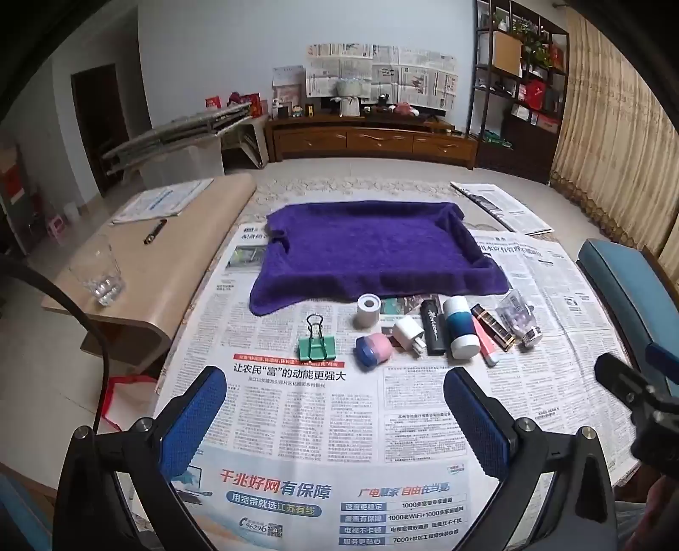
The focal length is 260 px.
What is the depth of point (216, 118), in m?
1.03
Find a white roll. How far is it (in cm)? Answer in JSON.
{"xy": [368, 304], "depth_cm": 32.0}
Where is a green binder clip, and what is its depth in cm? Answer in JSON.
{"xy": [317, 347], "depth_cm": 29.3}
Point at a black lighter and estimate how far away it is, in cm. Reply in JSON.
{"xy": [432, 324], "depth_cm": 31.0}
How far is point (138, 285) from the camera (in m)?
0.33
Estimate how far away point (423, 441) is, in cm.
22.3
